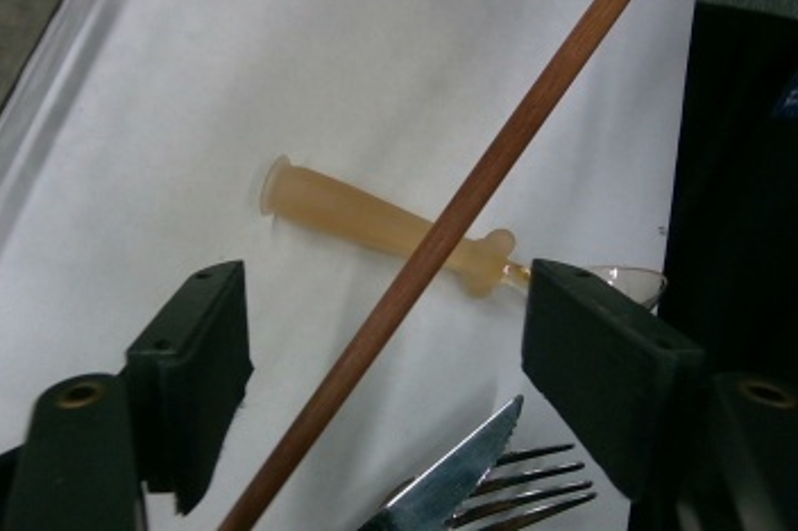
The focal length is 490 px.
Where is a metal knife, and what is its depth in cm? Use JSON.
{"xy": [456, 473], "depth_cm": 14.3}
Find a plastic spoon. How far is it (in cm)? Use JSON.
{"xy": [366, 221], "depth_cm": 15.8}
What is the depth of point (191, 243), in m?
0.170
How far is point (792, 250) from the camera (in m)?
0.186
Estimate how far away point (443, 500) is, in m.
0.141
